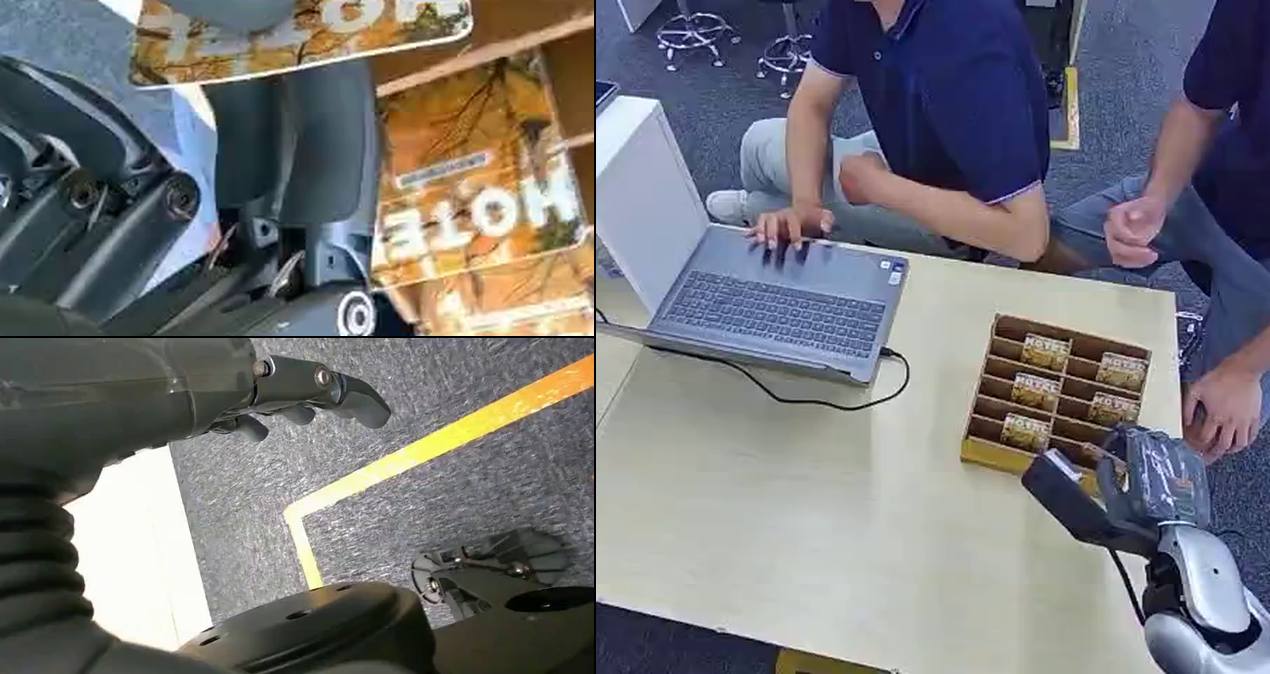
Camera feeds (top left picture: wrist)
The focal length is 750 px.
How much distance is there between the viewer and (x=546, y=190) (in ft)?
0.40

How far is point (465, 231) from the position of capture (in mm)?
131

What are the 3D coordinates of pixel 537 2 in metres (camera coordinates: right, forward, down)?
(0.036, 0.112, -0.025)

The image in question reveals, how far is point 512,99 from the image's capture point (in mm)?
126

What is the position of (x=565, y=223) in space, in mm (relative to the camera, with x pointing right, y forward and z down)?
(44, 121, 9)

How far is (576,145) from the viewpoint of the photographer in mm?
122

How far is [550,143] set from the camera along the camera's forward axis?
0.401 ft

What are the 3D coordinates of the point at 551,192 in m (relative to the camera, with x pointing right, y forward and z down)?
(0.042, 0.122, 0.004)

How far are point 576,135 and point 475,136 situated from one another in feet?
0.05

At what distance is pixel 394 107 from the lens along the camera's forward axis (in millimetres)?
137

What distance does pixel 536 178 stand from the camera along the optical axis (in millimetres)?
123

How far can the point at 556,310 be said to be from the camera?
0.14 m

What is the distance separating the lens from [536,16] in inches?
4.39
